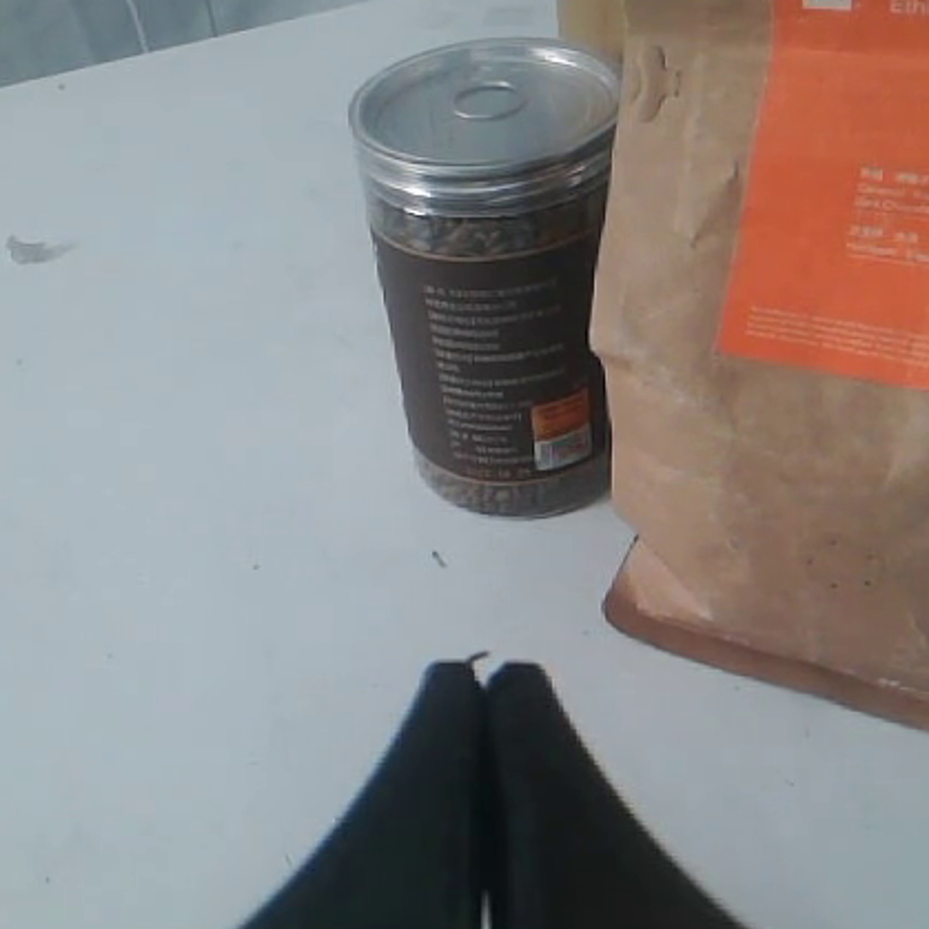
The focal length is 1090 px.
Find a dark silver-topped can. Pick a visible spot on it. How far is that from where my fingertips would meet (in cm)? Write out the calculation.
Where the fingertips would meet: at (486, 740), depth ≈ 12.0 cm
Dark silver-topped can: at (488, 276), depth ≈ 27.1 cm
Forward = object depth − fingertip depth = 27.1 − 12.0 = 15.1 cm
Right of the fingertips ≈ 0.3 cm
Down from the fingertips ≈ -7.5 cm
Total distance = √(forward² + right² + down²) = √(15.1² + 0.3² + (-7.5)²) = 16.9 cm
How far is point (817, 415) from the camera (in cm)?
22.4
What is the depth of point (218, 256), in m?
0.478
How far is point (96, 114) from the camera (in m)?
0.622
